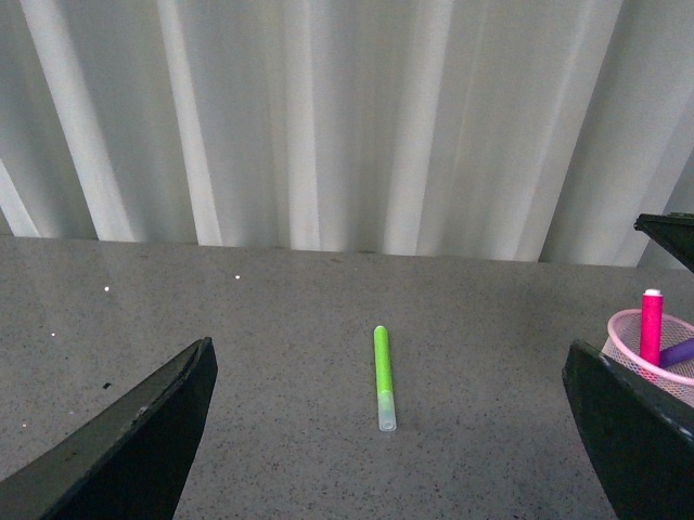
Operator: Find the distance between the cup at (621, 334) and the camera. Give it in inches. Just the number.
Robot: 15.4
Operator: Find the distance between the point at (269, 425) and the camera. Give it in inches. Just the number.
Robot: 15.6
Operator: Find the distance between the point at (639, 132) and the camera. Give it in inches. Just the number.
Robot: 22.1
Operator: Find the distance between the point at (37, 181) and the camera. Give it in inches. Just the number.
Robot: 25.3
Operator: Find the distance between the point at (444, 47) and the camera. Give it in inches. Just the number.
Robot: 19.7
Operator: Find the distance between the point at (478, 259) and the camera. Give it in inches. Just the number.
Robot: 26.7
